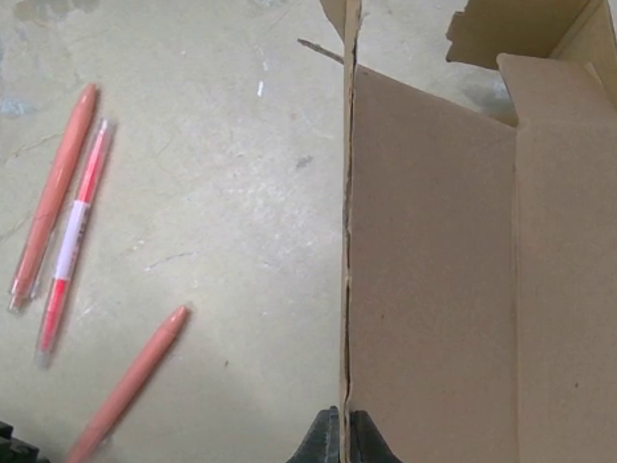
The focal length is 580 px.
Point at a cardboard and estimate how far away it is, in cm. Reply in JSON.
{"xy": [547, 248], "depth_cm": 25.1}
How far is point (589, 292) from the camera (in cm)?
25.0
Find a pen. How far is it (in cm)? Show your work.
Location: (94, 166)
Opposite edges: (38, 364), (105, 120)
Apparent size = √((105 − 38)² + (364 − 120)²) = 253 px
Physical size ≈ 15.5 cm
Distance from the camera = focal length × physical size / apparent size = 580 × 15.5 / 253 = 35.5 cm
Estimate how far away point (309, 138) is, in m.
0.341
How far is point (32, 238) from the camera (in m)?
0.348
